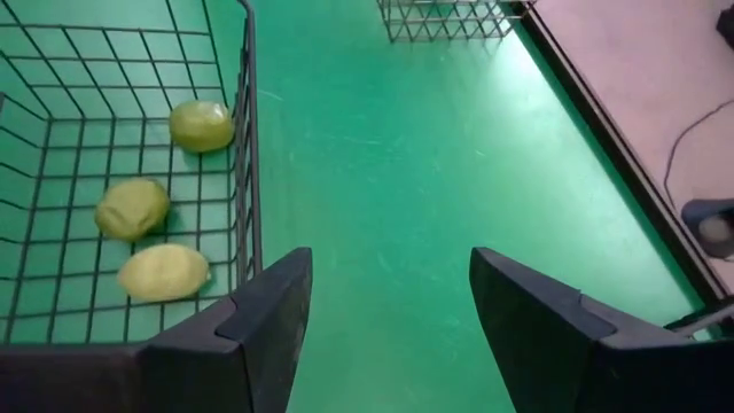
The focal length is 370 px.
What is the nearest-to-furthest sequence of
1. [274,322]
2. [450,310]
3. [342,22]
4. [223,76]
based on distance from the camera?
[274,322] < [450,310] < [223,76] < [342,22]

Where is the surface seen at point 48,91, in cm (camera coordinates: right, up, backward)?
(-29.4, 10.7, -34.1)

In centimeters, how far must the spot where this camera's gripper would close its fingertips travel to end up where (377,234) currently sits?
24.3

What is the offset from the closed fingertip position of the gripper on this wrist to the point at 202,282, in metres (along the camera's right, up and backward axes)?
(-0.137, -0.040, -0.177)

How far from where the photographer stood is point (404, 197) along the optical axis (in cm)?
37.1

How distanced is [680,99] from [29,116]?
96.61 inches

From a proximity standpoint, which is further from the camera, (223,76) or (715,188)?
(715,188)

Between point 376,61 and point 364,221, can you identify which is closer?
point 364,221

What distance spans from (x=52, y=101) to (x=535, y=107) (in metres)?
0.505

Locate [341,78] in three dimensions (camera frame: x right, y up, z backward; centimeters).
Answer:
(-2.8, 14.1, -41.0)

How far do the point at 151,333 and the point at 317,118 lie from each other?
0.242 meters

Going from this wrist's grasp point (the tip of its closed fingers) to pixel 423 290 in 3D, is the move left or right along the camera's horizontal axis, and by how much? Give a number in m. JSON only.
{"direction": "right", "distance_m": 0.041}

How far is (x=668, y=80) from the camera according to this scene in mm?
1885

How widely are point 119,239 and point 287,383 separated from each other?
263 mm

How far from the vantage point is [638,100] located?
70.43 inches

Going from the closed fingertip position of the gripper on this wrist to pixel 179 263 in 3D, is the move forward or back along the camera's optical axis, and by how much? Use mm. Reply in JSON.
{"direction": "forward", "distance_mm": 162}

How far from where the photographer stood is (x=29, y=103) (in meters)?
0.334

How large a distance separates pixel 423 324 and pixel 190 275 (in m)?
0.196

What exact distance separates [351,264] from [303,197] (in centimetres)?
7.7

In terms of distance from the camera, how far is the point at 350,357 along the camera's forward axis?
30.9 cm

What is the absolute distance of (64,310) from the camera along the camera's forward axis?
0.922 feet

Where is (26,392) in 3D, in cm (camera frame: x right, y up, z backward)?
(-3.3, -1.8, -3.6)

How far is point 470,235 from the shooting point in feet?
1.216

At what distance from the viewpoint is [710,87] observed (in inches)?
75.70

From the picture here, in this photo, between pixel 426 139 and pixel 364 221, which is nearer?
pixel 364 221

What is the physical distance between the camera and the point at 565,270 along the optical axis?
377 millimetres

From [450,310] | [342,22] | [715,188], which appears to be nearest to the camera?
[450,310]
